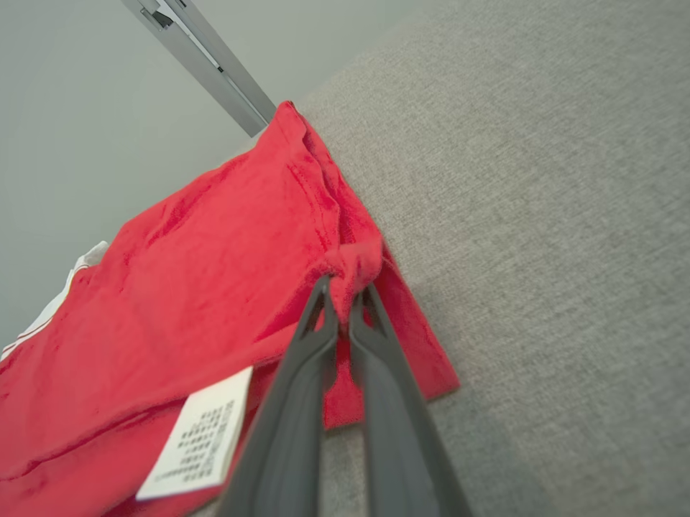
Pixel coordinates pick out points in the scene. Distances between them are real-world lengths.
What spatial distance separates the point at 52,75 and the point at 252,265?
1.670 feet

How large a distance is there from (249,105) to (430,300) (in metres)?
0.55

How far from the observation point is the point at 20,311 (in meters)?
0.73

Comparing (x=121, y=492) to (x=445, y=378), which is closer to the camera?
(x=445, y=378)

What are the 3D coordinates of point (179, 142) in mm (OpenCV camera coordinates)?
(-271, -190, 565)

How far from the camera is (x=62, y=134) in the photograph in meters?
0.51

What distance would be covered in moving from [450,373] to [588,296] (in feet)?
0.15

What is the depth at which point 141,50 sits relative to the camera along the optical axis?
459 millimetres

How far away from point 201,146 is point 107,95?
0.15m

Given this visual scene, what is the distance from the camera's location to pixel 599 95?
0.464 ft

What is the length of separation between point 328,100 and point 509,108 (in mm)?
152

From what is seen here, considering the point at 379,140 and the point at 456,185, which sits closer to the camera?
the point at 456,185

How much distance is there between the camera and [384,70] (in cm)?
24.9

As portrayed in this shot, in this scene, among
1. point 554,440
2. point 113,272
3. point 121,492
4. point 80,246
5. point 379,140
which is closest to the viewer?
point 554,440

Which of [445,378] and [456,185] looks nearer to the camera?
[445,378]

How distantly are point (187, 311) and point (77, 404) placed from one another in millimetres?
89

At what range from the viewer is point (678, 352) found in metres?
0.09

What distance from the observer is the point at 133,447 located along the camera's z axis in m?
0.15

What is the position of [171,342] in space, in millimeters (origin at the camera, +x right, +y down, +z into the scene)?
(-91, 44, 181)

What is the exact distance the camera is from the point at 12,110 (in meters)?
0.47

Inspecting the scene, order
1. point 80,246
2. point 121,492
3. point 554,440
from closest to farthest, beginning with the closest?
point 554,440, point 121,492, point 80,246

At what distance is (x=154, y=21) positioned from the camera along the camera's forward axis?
0.47 metres

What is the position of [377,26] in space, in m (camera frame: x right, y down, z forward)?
(0.049, -0.352, 0.531)
